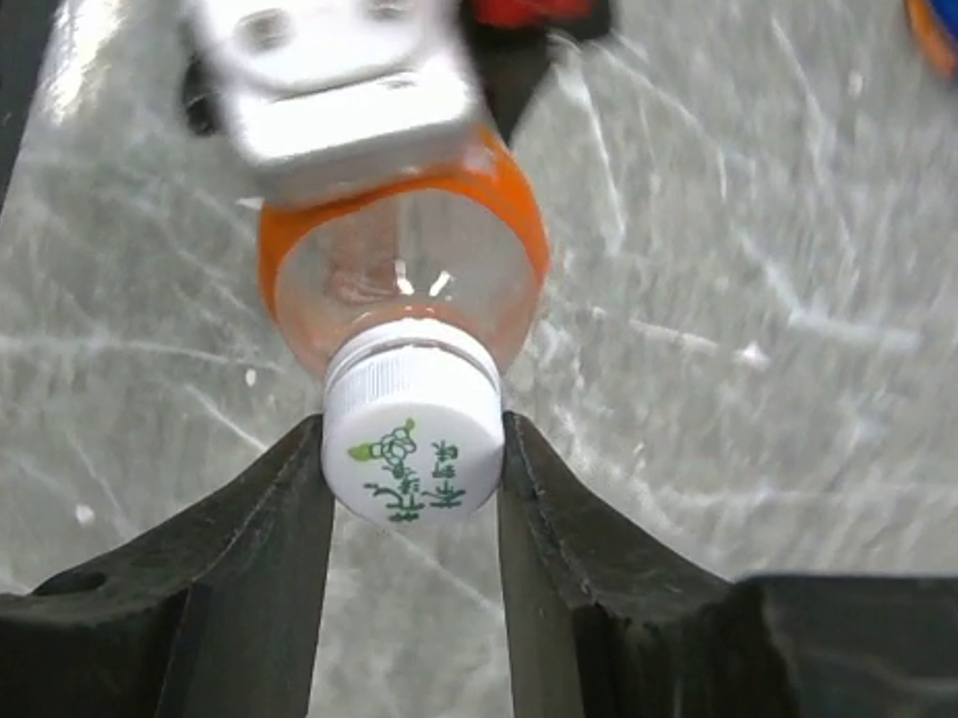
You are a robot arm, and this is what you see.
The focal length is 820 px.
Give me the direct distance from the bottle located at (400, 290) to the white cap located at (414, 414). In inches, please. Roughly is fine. I get 1 in.
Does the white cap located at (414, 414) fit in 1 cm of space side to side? No.
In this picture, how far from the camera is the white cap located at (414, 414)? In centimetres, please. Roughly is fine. 13 cm from the camera.
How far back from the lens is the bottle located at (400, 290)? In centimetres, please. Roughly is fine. It's 15 cm away.
